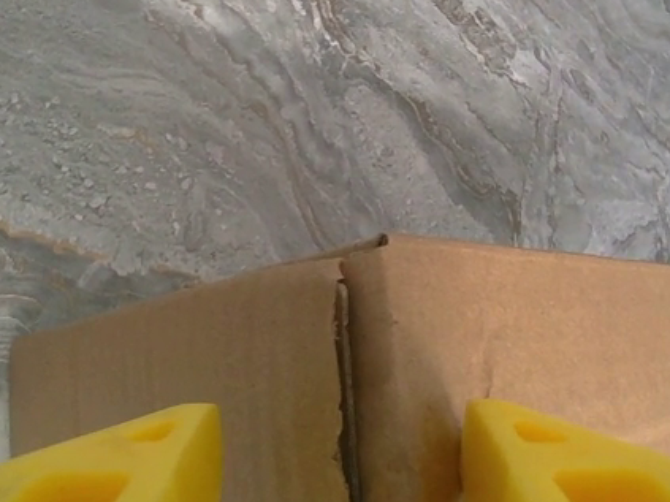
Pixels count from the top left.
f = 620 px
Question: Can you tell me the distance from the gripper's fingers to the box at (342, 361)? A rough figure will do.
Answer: 0.01 m

